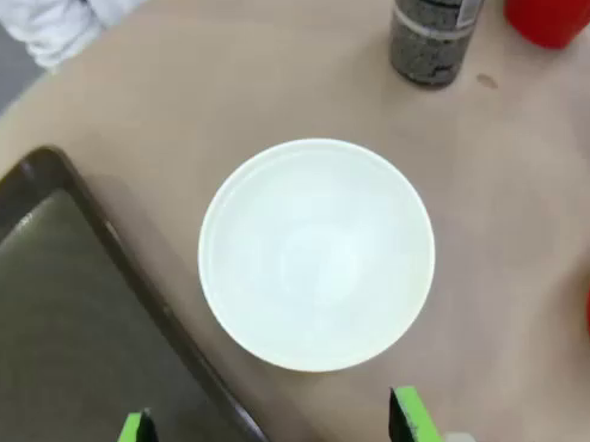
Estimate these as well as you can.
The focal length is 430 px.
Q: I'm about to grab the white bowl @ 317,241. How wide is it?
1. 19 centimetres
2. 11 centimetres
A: 2
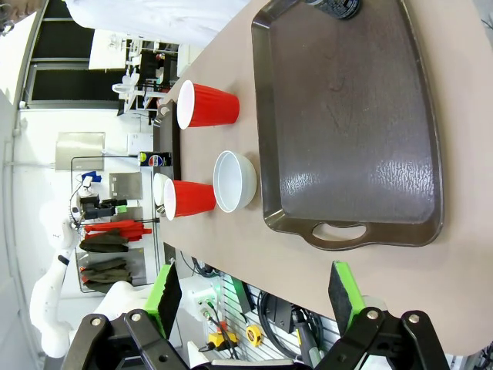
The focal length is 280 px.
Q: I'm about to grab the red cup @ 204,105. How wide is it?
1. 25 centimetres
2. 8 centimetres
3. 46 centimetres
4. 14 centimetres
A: 2
